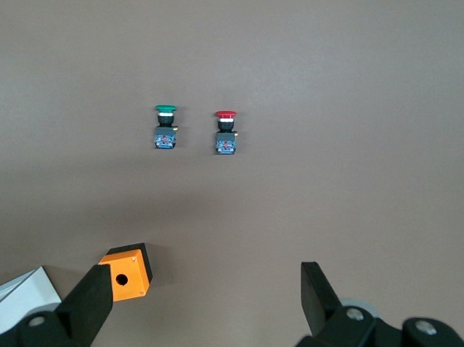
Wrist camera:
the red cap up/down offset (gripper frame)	3 in up
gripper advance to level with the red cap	17 in
